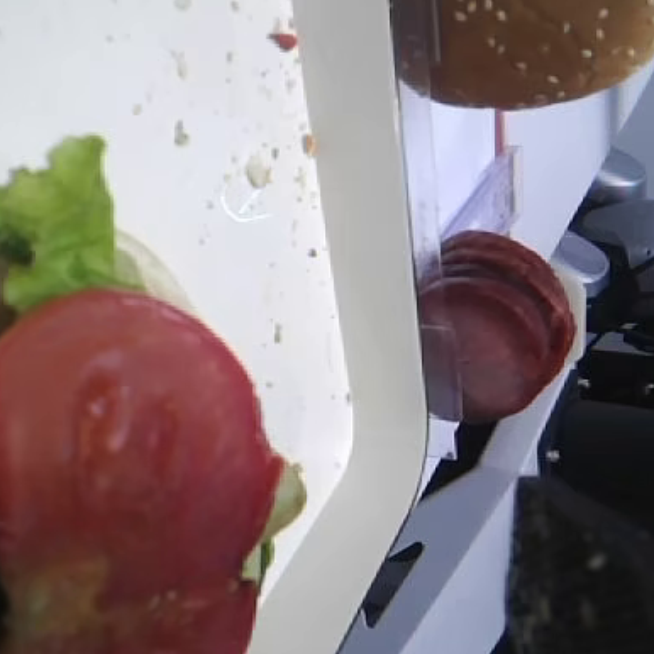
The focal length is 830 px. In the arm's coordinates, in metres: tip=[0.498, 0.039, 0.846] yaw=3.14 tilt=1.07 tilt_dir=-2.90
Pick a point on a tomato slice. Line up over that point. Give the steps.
Tomato slice: pixel (122, 470)
Spot straight below the gripper: (201, 525)
Offset right in the image ≈ -0.011 m
Offset up in the image ≈ 0.011 m
Image right, in the arm's axes = (cos(yaw), sin(yaw)) = (cos(3.14), sin(3.14)) = (-1.000, 0.002)
Image up, in the arm's axes = (-sin(yaw), cos(yaw)) = (-0.002, -1.000)
Move = offset right · image right + offset up · image up = -0.011 · (-1.000, 0.002) + 0.011 · (-0.002, -1.000) = (0.011, -0.011) m
Goal = tip + move = (0.498, 0.039) + (0.011, -0.011) = (0.509, 0.028) m
Length of the move = √(0.011² + (-0.011)²) = 0.016 m
Lined up before moving (within 0.02 m)? 0.016 < 0.02, so yes
